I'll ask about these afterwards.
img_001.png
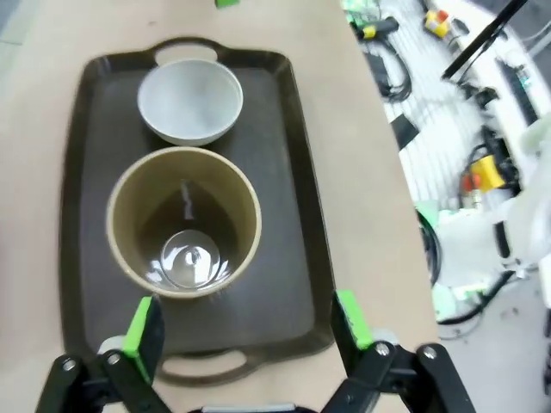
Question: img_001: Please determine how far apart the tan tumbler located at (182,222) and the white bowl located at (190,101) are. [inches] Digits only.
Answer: 6.6

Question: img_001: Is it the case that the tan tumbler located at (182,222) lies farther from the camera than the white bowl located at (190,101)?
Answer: No.

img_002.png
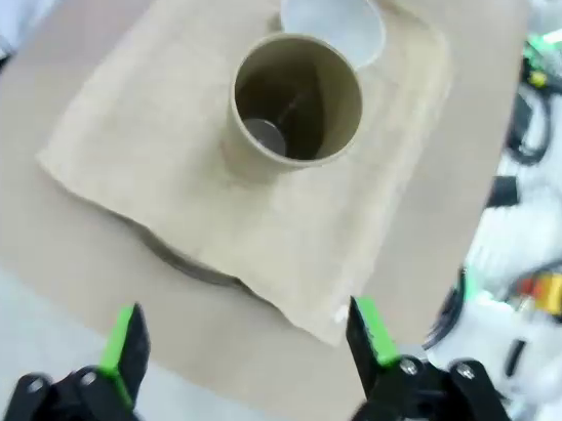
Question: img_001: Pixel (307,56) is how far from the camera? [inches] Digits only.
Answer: 17.9

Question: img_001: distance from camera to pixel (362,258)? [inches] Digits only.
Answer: 14.6

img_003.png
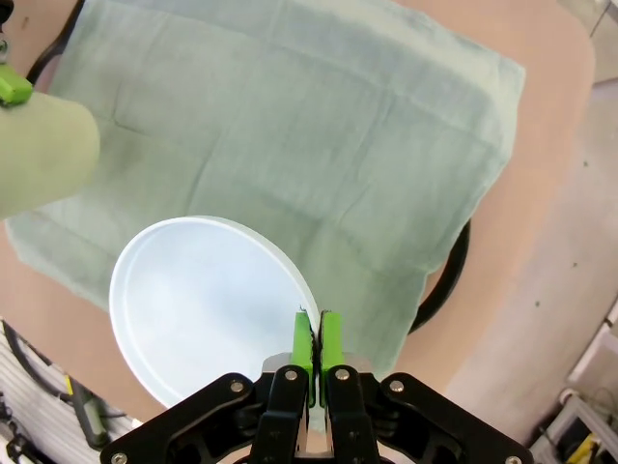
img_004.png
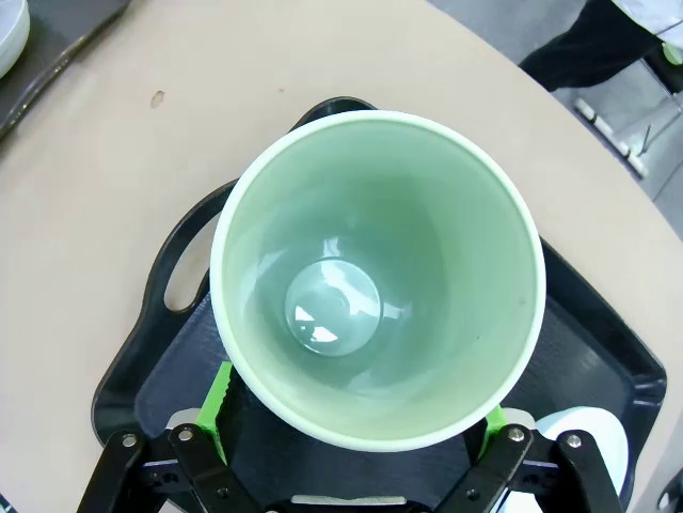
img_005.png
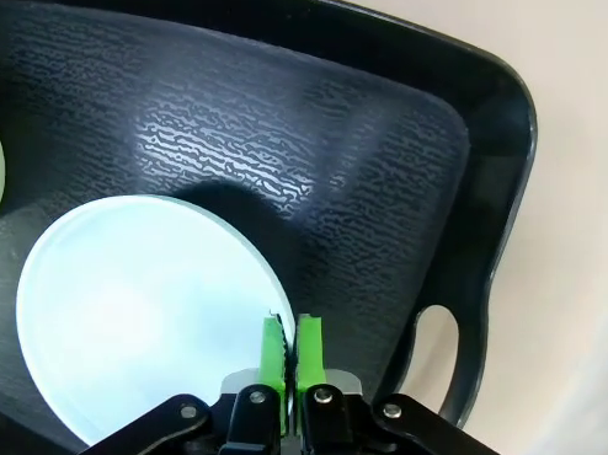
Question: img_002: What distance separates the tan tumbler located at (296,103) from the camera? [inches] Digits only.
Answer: 12.5

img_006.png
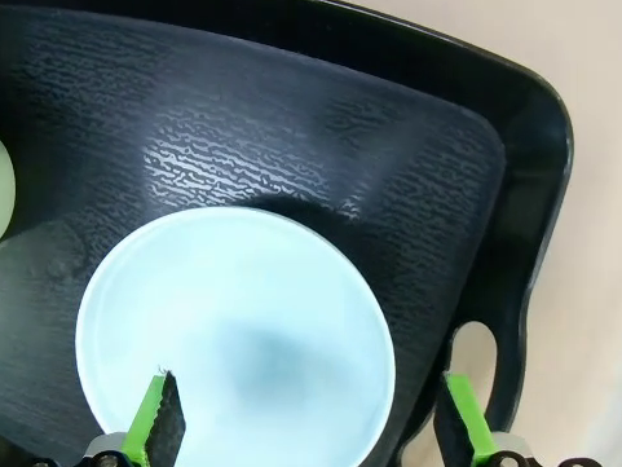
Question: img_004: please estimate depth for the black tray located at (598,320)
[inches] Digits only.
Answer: 10.5

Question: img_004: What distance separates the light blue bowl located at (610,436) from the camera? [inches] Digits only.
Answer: 8.3

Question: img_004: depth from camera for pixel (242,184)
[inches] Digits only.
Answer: 3.4

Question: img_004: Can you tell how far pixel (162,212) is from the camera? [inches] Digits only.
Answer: 9.7

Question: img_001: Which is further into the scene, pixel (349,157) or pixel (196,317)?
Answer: pixel (349,157)

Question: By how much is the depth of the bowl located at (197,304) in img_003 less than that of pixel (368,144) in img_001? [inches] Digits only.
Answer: 9.6

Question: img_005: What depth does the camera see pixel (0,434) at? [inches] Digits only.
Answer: 8.6

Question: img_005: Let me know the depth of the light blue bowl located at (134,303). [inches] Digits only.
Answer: 6.9

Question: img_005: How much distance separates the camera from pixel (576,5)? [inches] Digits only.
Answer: 6.4

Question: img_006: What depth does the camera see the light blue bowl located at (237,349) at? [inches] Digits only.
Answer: 6.9

